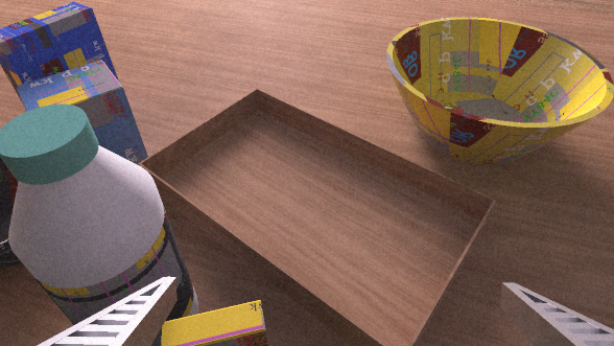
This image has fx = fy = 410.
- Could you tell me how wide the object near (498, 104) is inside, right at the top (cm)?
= 15.5
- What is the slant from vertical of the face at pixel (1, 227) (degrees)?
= 90
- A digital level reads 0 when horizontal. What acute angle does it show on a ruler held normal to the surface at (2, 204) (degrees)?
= 32
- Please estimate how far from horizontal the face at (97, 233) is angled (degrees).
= 60
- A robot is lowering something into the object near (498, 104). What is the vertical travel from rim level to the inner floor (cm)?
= 6.0
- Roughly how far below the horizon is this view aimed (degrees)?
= 46
